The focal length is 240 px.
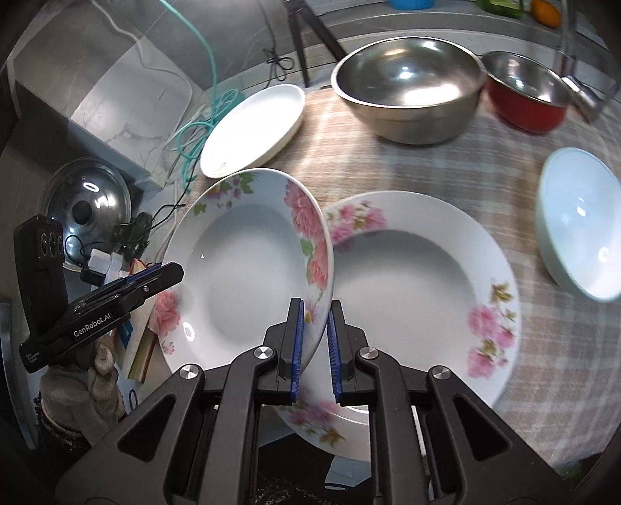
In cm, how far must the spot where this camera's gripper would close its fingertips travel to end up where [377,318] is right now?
6.3

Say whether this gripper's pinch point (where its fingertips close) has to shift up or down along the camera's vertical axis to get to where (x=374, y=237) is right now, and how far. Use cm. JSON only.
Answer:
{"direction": "up", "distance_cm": 4.2}

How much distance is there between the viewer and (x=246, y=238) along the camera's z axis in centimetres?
18.7

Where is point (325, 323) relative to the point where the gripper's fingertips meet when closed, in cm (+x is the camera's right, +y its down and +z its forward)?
(0.5, 0.0, -2.2)

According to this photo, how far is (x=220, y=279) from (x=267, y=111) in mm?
276

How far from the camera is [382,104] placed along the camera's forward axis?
0.668 feet

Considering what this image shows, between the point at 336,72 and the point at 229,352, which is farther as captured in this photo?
the point at 336,72

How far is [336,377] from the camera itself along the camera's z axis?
0.245 feet

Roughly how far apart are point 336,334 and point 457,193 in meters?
0.161

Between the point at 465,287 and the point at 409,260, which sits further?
the point at 409,260

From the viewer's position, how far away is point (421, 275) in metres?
0.159

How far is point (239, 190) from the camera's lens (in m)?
0.183

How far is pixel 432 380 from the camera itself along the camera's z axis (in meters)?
0.062

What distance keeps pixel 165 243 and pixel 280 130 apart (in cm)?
29.0

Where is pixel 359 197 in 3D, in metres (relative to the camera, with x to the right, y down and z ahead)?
(0.038, -0.038, 0.184)

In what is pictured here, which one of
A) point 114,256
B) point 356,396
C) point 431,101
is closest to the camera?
point 356,396

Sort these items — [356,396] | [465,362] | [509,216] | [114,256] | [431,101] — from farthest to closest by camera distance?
[114,256], [431,101], [509,216], [465,362], [356,396]

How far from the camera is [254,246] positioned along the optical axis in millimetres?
181

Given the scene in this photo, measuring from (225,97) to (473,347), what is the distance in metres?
0.630

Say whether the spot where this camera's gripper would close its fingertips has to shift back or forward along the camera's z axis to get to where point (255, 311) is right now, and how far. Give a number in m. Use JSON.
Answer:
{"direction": "forward", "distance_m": 0.034}

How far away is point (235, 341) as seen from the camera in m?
0.163

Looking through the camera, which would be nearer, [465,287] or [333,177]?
[465,287]

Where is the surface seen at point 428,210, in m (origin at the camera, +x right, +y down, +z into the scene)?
(0.085, -0.026, 0.159)

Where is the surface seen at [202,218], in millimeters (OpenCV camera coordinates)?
(-99, -25, 200)

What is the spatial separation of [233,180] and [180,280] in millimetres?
97

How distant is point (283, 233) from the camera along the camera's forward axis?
0.539 feet

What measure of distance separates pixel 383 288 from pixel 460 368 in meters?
0.084
